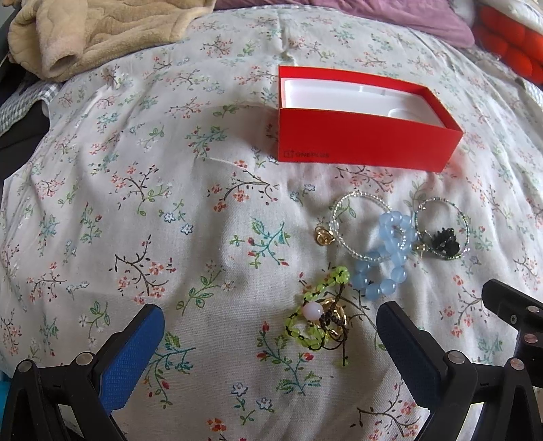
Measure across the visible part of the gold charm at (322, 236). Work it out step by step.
Physical size ≈ 1.6 cm
Opposite edges: (315, 228), (330, 244)
Size in the image = √((330 - 315)² + (244 - 228)²) = 22 px
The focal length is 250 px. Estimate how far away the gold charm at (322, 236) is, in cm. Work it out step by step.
Distance from the camera = focal length · physical size / size in the image = 250 · 1.6 / 22 = 18.2 cm
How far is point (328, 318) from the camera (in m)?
0.137
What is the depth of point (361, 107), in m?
0.218
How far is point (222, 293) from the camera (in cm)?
15.8
